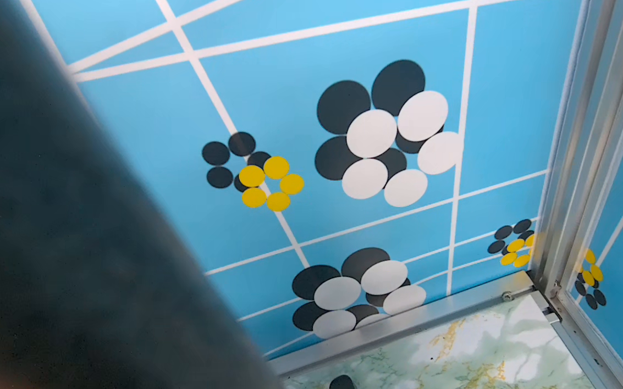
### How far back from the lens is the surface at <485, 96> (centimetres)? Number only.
30.8

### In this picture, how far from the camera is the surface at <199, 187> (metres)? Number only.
0.307

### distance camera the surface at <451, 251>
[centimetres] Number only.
41.3

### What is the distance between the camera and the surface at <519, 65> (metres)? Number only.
0.299

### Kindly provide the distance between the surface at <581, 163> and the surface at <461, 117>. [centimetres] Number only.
13.7

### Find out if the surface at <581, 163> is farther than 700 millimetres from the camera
No

